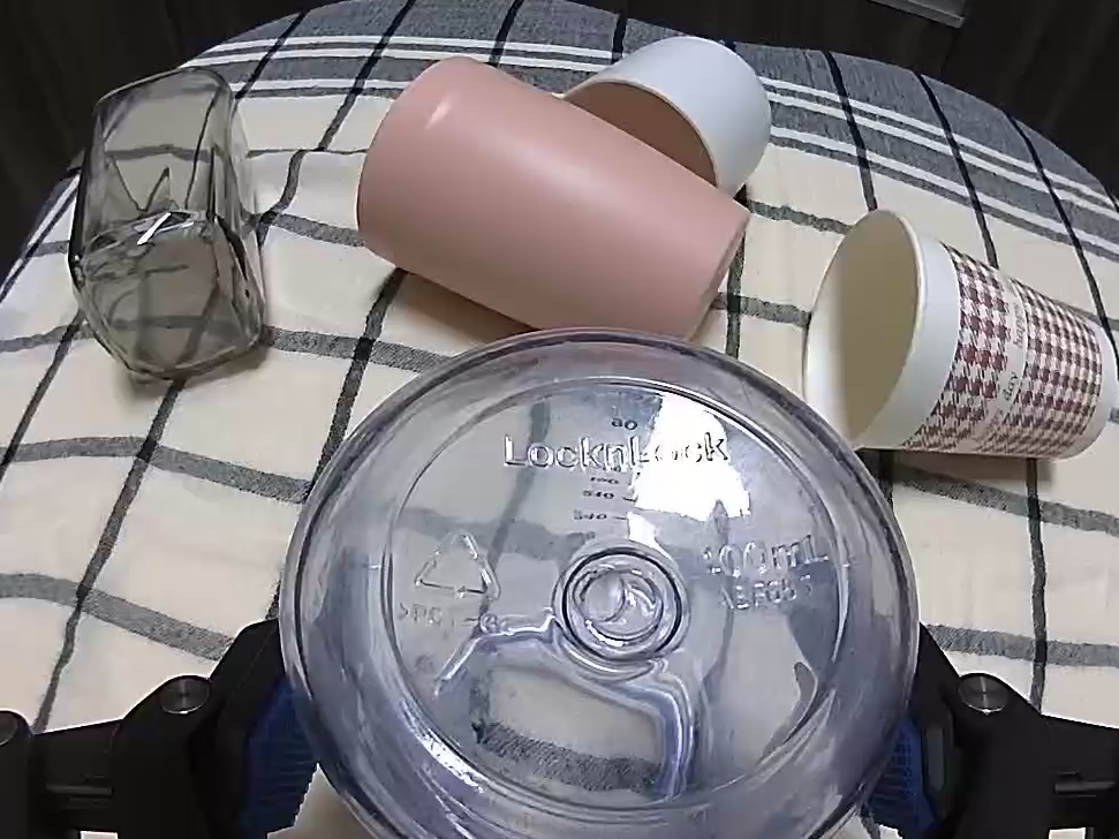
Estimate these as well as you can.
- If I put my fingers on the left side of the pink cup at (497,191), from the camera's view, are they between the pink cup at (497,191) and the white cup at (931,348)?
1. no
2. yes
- 1.
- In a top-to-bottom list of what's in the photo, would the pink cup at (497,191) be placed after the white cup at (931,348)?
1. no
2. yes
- 1.
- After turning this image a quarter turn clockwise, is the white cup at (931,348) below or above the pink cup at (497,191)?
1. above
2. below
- 2.
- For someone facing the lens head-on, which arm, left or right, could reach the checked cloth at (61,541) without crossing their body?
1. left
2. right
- 2.
